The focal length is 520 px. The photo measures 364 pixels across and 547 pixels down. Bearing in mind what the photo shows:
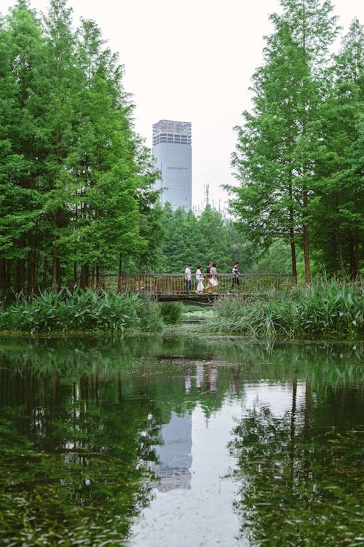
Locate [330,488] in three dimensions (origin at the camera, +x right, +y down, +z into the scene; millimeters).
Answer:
(882, 1278, 3086)

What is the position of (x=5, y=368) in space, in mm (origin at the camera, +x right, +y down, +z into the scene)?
(-2814, 1520, 8266)

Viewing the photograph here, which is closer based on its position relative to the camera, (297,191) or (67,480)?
(67,480)

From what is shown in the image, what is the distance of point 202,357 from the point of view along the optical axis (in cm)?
1009

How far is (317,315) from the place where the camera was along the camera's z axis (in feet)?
44.8

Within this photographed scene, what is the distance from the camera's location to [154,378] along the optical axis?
291 inches

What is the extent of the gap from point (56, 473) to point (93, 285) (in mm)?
19852

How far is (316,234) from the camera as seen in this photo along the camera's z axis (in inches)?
1038

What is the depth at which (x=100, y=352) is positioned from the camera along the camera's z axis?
10742 millimetres

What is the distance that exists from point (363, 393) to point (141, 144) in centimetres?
2627

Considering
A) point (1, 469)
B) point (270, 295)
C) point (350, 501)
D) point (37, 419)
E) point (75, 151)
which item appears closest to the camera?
point (350, 501)

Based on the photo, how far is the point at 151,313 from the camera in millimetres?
17578

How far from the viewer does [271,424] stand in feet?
15.5

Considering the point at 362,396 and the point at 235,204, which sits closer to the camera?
the point at 362,396

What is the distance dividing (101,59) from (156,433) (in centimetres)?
2275

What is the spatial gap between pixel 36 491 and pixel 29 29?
923 inches

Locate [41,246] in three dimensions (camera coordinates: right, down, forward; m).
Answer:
(-5.97, -1.15, 22.09)

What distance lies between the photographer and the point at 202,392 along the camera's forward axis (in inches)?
250

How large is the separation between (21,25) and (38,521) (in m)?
23.6

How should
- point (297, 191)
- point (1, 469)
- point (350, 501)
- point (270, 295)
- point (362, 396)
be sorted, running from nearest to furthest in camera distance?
1. point (350, 501)
2. point (1, 469)
3. point (362, 396)
4. point (270, 295)
5. point (297, 191)

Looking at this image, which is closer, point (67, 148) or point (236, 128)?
point (67, 148)

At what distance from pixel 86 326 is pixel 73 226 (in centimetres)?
633

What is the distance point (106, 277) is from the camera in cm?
3028
